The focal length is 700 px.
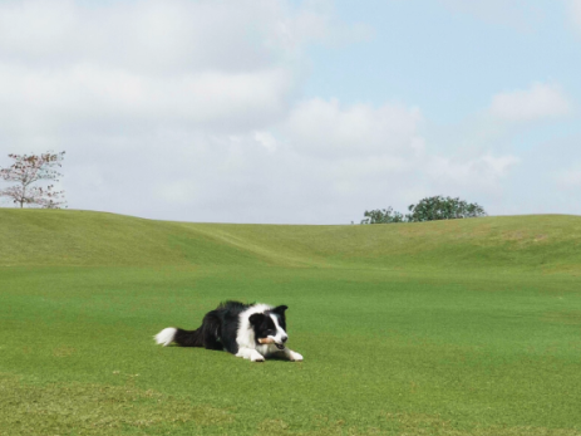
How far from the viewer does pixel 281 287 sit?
22011 mm

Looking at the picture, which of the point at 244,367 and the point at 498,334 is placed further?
the point at 498,334

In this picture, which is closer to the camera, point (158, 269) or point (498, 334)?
point (498, 334)

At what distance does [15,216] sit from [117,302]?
3538 cm

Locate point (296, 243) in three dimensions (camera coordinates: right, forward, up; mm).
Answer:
(514, 60345, -2151)

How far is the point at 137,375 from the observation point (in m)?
7.24

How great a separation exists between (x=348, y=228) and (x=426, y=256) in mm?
14042

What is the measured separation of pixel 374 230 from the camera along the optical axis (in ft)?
211

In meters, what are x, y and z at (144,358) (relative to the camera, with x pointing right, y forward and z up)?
(-1.74, 8.29, -1.68)

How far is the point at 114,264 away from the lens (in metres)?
38.1

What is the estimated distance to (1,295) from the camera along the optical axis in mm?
16689

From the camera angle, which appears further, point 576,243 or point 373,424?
point 576,243

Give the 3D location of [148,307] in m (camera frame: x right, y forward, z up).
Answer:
(-3.08, 15.10, -1.94)

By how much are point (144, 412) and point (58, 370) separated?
2116 millimetres

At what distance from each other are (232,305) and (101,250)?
3357 centimetres

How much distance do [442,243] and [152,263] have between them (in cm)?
2612

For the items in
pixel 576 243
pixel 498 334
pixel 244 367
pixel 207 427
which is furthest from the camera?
pixel 576 243

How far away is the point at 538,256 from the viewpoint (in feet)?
167

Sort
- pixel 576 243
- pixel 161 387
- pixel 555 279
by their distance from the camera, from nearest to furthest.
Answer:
pixel 161 387 < pixel 555 279 < pixel 576 243

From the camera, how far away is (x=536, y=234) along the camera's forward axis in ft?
185

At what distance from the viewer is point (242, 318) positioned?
898 centimetres

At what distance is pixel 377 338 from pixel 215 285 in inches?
456

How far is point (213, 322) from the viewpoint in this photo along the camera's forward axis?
30.9ft
